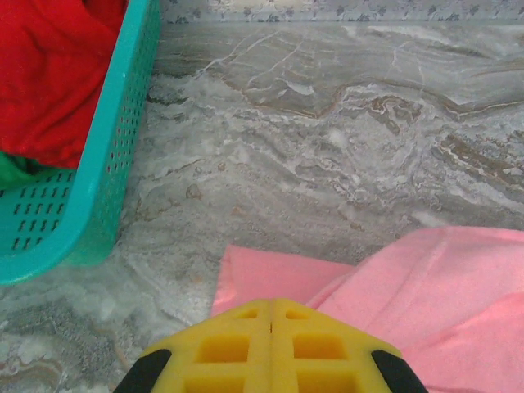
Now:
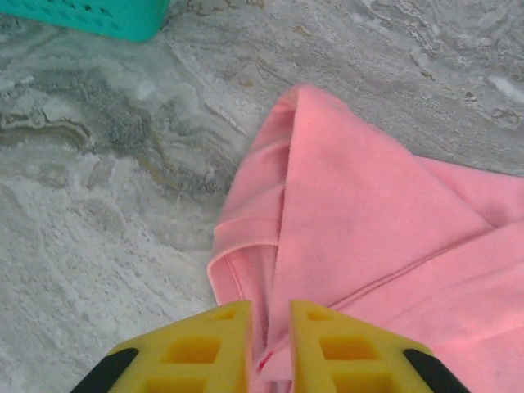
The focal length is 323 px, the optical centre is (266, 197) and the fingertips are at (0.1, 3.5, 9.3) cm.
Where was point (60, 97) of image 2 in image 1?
[33, 335]
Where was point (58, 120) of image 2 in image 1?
[32, 361]
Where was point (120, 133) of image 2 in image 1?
[89, 360]
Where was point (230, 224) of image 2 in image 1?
out of view
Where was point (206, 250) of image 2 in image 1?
out of view
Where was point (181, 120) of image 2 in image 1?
[142, 333]
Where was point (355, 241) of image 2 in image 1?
out of view
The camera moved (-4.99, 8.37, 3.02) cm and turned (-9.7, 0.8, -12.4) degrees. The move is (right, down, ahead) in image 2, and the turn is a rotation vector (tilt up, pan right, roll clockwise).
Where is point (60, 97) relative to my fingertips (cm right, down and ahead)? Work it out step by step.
Match in image 1: (33, 335)
Lens distortion: small
With the camera's turn undone = (33, 335) rotated by (9.7, -0.8, 12.4) degrees = (18, 225)
Disparity in y = 225 − 97 = 128 px
Pixels from centre = 225 − 197 = 28 px
Depth = (focal length × move down − pixels from centre × move ahead) ÷ disparity = (323 × 8.37 − 28 × 3.02) ÷ 128 = (2703.51 − 84.56) ÷ 128 = 2618.95 ÷ 128 = 20.5 cm
Right of the camera ≈ -13.2 cm
Down from the camera ≈ -6.5 cm
From the fingertips = (right, down, depth) − fingertips = (-13.2, -6.5, 20.5) − (0.1, 3.5, 9.3) = (-13.3, -10.0, 11.2) cm
Would closing now pinch that exact spot? no
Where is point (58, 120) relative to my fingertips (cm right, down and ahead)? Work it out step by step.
Match in image 1: (32, 361)
Lens distortion: small
With the camera's turn undone = (32, 361) rotated by (9.7, -0.8, 12.4) degrees = (15, 248)
Disparity in y = 248 − 120 = 128 px
Pixels from centre = 248 − 197 = 51 px
Depth = (focal length × move down − pixels from centre × move ahead) ÷ disparity = (323 × 8.37 − 51 × 3.02) ÷ 128 = (2703.51 − 154.02) ÷ 128 = 2549.49 ÷ 128 = 19.9 cm
Right of the camera ≈ -13.0 cm
Down from the camera ≈ -4.8 cm
From the fingertips = (right, down, depth) − fingertips = (-13.0, -4.8, 19.9) − (0.1, 3.5, 9.3) = (-13.1, -8.3, 10.6) cm
Would closing now pinch that exact spot? no
